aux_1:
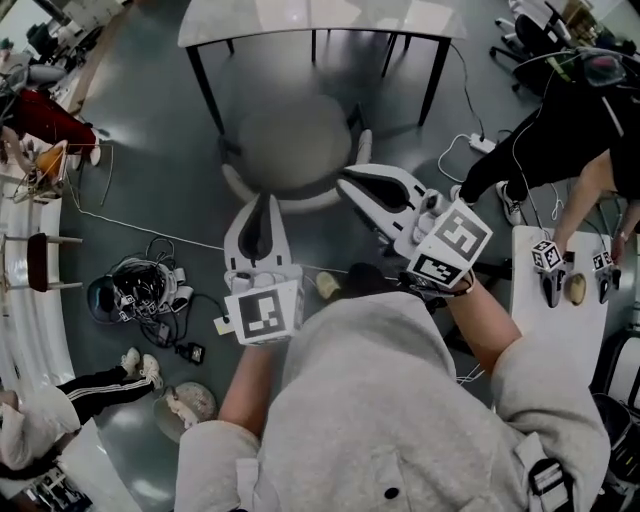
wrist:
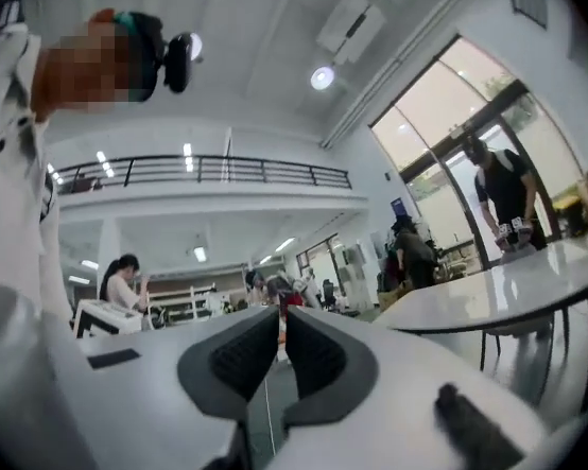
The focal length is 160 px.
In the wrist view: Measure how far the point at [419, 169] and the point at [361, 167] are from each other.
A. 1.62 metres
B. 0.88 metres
A
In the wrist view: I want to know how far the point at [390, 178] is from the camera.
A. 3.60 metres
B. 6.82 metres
A
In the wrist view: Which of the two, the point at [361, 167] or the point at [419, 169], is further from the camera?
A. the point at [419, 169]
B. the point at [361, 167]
B
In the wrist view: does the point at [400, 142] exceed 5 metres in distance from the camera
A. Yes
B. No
B
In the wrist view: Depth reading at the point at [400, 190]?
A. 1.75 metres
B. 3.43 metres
B
